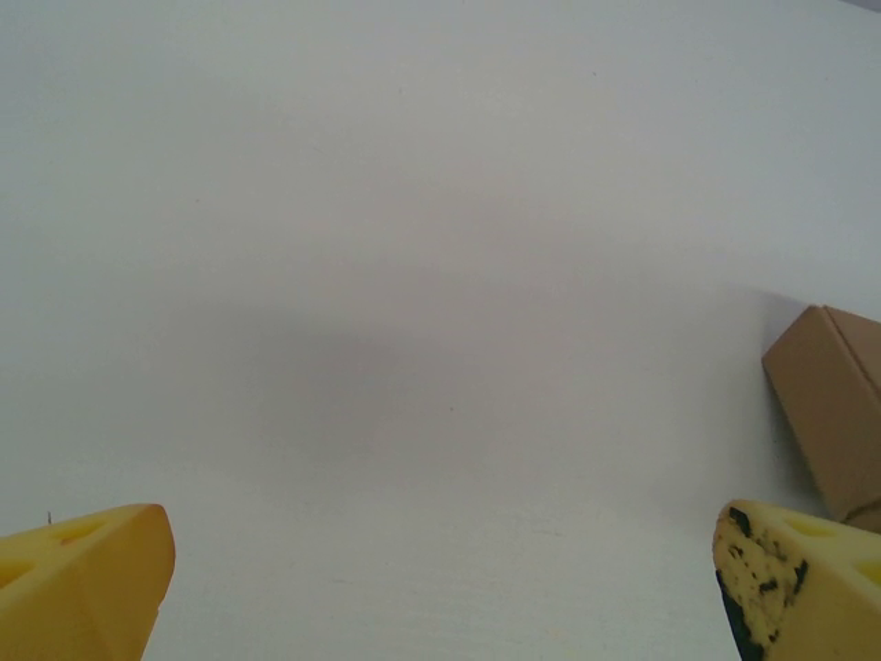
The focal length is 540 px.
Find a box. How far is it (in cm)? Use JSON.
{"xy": [830, 400], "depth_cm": 23.7}
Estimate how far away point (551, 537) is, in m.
0.228
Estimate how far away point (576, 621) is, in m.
0.217
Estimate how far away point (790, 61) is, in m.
0.401
